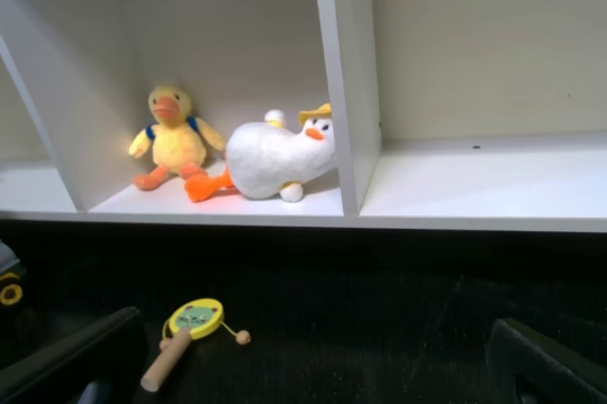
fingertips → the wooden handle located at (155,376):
25 cm.
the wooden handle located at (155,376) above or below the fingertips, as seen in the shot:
Below.
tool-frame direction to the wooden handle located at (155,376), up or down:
Down.
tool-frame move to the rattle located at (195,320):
12 cm left, 18 cm down, 18 cm forward.
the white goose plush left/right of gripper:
Left.
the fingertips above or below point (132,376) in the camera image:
Above.
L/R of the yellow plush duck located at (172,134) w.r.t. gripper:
Left.
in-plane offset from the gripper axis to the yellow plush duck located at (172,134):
19 cm left, 6 cm down.
